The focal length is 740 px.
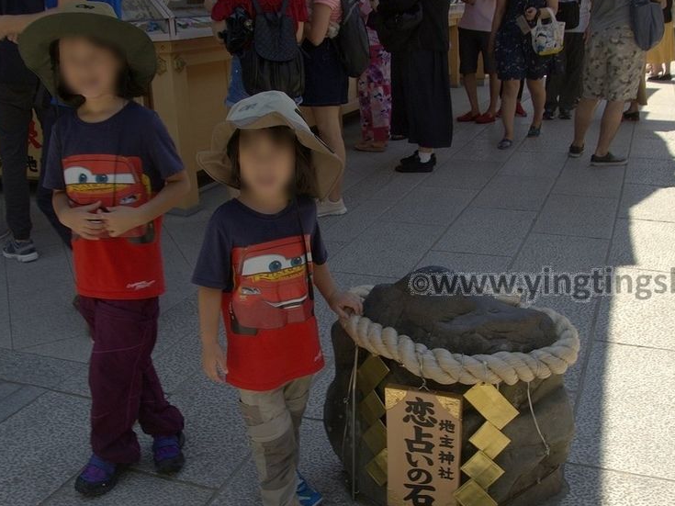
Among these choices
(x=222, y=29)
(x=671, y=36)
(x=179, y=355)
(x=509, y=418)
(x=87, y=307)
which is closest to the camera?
(x=509, y=418)

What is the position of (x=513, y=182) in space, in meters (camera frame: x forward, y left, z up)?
(5.89, -1.39, 0.55)

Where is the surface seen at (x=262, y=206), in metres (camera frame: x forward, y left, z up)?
(2.01, 0.20, 0.13)

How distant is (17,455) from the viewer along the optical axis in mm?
2626

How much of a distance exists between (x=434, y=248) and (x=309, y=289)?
2.53 meters

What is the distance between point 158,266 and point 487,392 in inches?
44.2

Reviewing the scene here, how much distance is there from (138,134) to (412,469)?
4.29 feet

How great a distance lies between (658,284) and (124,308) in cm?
284

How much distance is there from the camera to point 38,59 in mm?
2300

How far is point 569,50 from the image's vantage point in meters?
7.75

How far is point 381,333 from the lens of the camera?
2101 millimetres

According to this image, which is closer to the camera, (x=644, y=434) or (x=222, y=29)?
(x=644, y=434)

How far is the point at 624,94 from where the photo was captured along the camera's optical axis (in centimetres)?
584

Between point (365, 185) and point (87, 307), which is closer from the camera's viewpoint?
point (87, 307)

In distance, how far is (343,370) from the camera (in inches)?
93.1

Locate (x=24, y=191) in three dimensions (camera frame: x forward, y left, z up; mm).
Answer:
(4296, 1810, 355)

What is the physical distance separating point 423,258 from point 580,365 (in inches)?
55.7

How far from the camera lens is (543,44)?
652cm

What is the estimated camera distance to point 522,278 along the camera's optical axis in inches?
158

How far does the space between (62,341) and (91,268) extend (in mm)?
1342

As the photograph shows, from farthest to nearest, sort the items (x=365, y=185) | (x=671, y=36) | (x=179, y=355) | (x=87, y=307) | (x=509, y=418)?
(x=671, y=36)
(x=365, y=185)
(x=179, y=355)
(x=87, y=307)
(x=509, y=418)

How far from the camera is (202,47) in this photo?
5.43 meters

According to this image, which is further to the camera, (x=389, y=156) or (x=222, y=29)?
(x=389, y=156)
